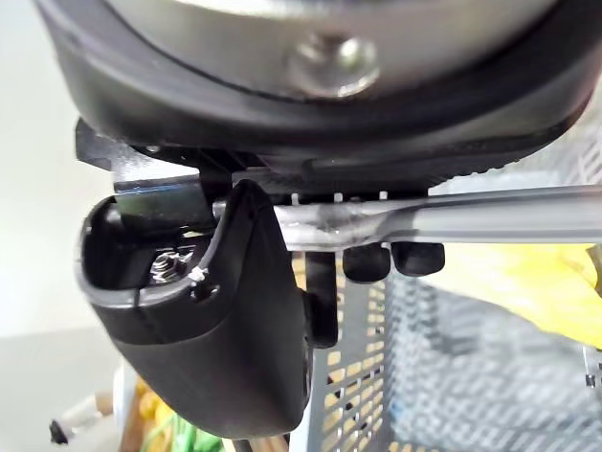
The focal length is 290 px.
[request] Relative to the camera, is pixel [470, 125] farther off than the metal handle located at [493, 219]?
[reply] No.
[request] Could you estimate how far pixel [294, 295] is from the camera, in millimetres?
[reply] Approximately 81 mm.
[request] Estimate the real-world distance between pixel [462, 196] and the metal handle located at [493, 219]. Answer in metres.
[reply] Approximately 0.011 m.
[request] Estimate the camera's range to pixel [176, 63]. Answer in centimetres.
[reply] Approximately 4.7 cm.
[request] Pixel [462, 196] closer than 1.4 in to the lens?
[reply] No.
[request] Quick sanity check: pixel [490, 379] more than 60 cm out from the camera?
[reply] No.
